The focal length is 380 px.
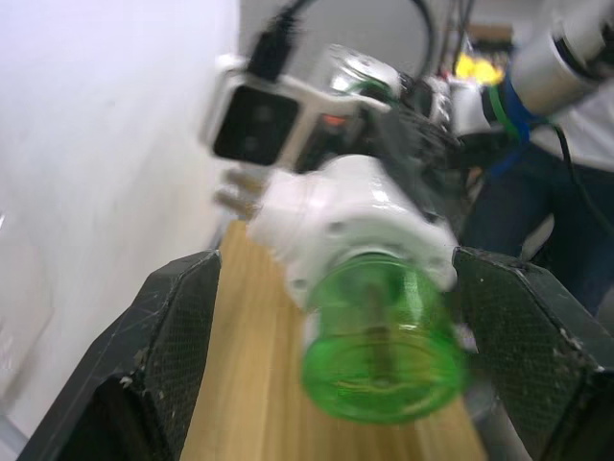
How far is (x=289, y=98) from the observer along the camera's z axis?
0.605 ft

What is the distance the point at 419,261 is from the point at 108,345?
0.295ft

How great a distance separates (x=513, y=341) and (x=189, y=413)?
67 millimetres

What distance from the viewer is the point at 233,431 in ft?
1.041

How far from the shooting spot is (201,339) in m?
0.087

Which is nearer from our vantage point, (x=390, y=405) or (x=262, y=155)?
(x=390, y=405)

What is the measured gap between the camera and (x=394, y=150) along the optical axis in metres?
0.148

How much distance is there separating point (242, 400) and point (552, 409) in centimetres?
31.8

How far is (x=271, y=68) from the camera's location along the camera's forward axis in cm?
17.4

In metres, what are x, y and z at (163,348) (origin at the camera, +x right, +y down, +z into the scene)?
(-0.024, 0.020, 0.066)

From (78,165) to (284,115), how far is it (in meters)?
0.187

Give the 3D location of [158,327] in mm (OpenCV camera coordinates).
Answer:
(-25, 16, 65)

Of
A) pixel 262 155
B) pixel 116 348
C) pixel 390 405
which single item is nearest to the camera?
pixel 116 348

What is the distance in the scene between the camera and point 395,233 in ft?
0.385

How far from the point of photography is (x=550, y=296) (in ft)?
0.230

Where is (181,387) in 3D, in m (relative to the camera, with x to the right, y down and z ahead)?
(-0.023, 0.030, 0.073)

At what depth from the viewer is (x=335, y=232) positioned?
0.118m

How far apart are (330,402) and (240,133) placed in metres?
0.131

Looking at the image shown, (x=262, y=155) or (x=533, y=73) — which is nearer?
(x=262, y=155)

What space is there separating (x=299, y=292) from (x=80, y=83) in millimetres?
264

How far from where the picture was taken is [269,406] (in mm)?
340

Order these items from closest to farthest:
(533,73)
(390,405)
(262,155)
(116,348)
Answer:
(116,348), (390,405), (262,155), (533,73)

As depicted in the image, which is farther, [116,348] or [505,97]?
[505,97]
